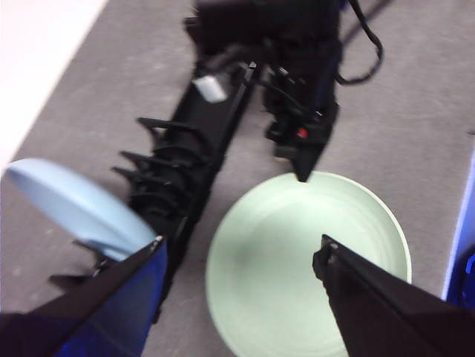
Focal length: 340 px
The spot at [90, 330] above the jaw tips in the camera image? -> no
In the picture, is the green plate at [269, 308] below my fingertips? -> yes
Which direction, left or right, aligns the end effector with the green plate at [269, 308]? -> right
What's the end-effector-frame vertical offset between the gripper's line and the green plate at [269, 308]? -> 18cm down
